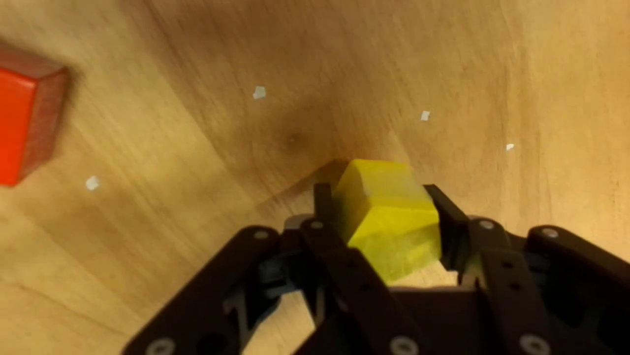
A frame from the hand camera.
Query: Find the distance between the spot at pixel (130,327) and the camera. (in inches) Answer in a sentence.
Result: Measured from the camera, the spot at pixel (130,327) is 7.5 inches away.
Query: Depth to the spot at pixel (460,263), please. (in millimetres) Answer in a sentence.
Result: Along the camera's viewing axis, the spot at pixel (460,263) is 128 millimetres out.
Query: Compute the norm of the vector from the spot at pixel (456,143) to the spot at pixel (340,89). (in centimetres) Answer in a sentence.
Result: Measured point to point, the spot at pixel (456,143) and the spot at pixel (340,89) are 7.4 centimetres apart.
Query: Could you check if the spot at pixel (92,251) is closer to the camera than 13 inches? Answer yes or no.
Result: yes
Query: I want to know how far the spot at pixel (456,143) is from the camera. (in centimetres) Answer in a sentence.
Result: Along the camera's viewing axis, the spot at pixel (456,143) is 20.0 centimetres out.
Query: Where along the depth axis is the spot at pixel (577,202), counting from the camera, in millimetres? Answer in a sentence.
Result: The range from the camera to the spot at pixel (577,202) is 240 millimetres.
